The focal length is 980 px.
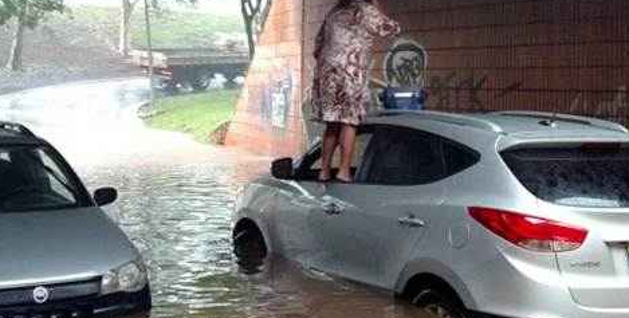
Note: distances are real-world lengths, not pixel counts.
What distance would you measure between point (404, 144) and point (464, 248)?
1.14 metres

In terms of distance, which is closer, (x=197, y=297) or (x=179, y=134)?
(x=197, y=297)

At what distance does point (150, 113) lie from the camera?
3566cm

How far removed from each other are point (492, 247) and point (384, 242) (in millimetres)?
1029

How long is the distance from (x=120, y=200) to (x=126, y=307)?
7.35m

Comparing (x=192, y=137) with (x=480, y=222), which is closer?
(x=480, y=222)

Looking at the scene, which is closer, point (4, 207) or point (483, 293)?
point (483, 293)

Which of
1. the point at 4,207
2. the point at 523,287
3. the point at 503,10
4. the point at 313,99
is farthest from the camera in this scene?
the point at 503,10

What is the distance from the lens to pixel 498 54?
42.5ft

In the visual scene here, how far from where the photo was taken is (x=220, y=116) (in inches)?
1198

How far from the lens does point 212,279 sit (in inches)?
318

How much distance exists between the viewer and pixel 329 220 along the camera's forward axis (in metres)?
7.05

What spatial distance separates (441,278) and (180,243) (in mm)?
4451

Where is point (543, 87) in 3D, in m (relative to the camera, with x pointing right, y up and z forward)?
(2.81, 0.87, 12.09)

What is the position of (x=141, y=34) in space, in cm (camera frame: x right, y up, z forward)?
(-1157, 834, 6528)

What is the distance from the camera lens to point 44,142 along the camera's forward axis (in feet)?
24.4

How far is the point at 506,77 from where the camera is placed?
1283 cm

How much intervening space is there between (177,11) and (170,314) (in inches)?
2741

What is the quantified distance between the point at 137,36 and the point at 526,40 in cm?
5449

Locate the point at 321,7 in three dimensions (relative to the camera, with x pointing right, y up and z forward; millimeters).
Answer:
(122, 2773, 17936)

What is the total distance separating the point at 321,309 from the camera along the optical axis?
22.7ft

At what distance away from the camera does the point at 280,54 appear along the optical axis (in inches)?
806

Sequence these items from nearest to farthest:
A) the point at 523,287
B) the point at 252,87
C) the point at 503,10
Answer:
the point at 523,287
the point at 503,10
the point at 252,87
